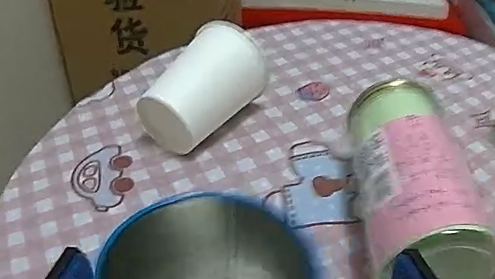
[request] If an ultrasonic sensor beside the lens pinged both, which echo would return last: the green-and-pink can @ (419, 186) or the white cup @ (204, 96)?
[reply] the white cup
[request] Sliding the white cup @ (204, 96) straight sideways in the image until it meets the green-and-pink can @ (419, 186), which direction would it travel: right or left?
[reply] right
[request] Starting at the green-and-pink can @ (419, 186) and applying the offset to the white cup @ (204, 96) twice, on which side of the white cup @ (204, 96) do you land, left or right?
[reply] left
